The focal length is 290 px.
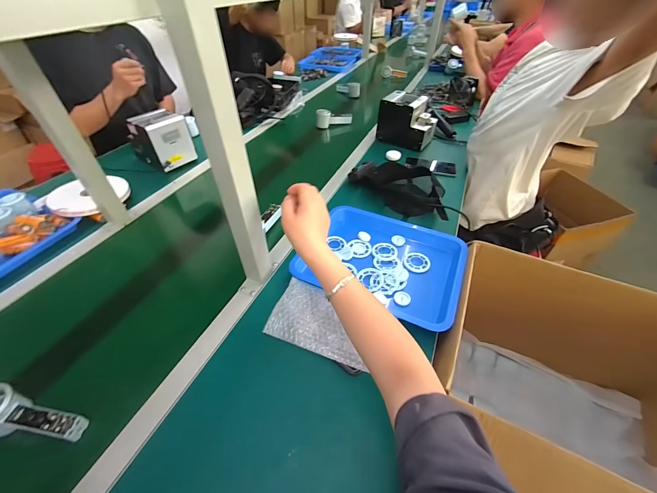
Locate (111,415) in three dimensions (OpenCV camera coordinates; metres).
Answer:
(-0.419, 0.326, 0.554)

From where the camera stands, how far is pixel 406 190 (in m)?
0.812

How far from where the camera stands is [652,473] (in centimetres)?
58.0

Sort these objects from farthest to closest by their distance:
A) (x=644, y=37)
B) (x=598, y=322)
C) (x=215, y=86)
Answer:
(x=598, y=322) > (x=644, y=37) > (x=215, y=86)

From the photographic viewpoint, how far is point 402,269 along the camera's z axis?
0.612 metres

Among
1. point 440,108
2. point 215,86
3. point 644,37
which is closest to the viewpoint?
point 215,86

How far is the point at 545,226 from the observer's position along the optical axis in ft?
2.764

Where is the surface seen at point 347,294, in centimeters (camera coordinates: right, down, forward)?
(2.7, 6.9, 40.7)

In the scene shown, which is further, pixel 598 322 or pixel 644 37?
pixel 598 322

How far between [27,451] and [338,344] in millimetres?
521

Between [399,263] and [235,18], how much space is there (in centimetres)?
163.1

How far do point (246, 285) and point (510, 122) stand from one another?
2.562 feet

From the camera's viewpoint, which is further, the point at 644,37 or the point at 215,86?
the point at 644,37

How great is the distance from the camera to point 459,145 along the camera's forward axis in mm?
1007

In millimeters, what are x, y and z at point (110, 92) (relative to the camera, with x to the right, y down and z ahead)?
(-727, -514, 955)

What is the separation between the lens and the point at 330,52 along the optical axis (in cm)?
200.2

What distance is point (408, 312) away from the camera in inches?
21.32

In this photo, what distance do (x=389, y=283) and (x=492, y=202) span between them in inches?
18.81

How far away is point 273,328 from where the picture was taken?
20.14 inches

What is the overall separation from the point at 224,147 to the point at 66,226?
0.591 m

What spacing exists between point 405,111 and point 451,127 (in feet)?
0.800

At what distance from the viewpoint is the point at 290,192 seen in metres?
0.481
